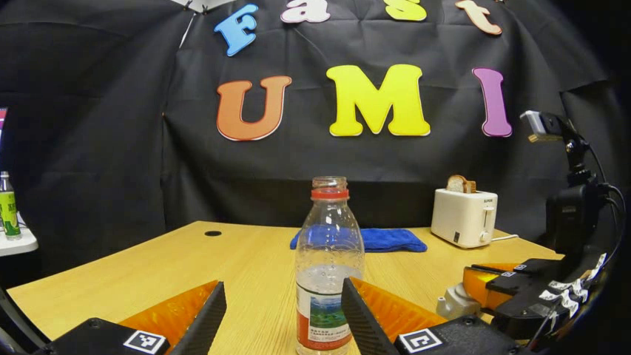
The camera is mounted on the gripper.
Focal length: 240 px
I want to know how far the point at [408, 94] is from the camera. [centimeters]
73.6 cm
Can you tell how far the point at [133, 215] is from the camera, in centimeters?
69.6 cm
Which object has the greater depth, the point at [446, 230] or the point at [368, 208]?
The point at [368, 208]
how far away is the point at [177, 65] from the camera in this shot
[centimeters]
87.9 cm
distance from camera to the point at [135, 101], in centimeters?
70.8 cm
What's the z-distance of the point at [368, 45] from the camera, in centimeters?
75.7 cm
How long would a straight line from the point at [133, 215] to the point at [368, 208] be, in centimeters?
86.2 cm
